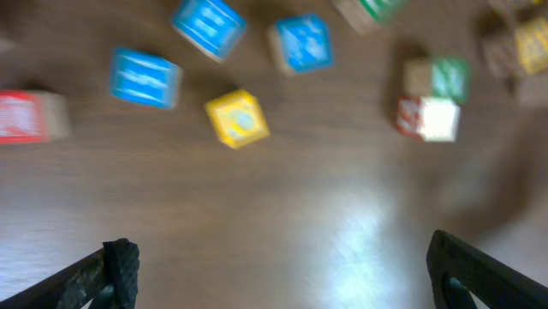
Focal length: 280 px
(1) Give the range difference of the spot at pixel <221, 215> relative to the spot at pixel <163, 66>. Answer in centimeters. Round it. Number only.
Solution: 6
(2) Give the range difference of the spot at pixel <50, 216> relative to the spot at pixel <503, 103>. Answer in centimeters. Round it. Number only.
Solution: -6
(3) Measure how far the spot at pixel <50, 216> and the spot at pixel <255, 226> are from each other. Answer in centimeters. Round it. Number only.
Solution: 16
